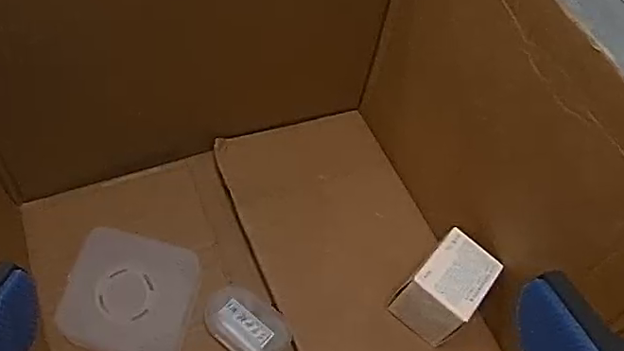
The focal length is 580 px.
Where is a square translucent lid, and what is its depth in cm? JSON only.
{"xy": [130, 297], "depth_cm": 33.0}
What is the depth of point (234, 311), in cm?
33.9
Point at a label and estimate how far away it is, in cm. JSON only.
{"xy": [249, 325], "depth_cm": 33.5}
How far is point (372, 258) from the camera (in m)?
0.390
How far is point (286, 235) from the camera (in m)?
0.392
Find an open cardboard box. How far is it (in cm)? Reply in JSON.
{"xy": [461, 40], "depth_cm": 32.8}
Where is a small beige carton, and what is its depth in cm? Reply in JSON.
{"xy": [447, 286], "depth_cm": 32.3}
